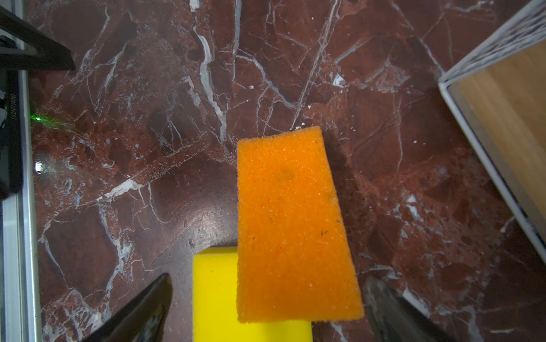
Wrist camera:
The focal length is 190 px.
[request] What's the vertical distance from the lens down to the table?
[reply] 16.7 cm
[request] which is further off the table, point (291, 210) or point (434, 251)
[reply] Point (291, 210)
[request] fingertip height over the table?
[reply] 6.8 cm
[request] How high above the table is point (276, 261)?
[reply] 4.4 cm
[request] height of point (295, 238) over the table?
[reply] 4.0 cm
